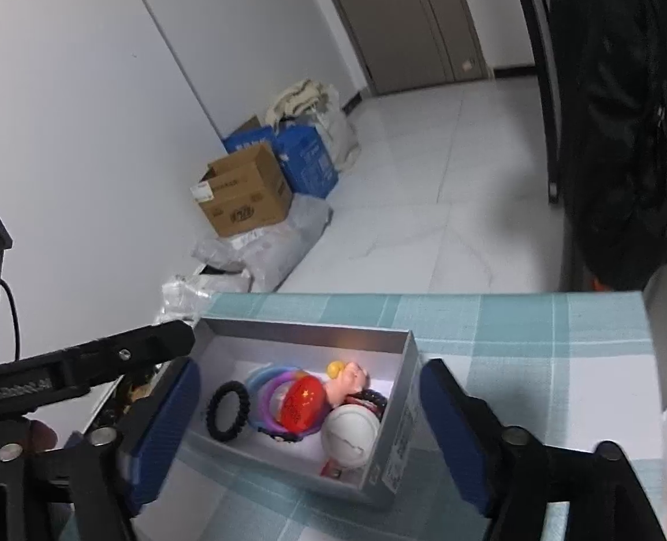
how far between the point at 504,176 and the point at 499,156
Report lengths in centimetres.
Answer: 15.4 cm
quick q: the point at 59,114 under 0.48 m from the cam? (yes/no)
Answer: no
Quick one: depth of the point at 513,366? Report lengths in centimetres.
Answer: 21.7 cm
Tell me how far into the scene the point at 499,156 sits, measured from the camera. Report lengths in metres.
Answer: 1.198 m
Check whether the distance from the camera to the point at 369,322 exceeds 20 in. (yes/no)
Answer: no
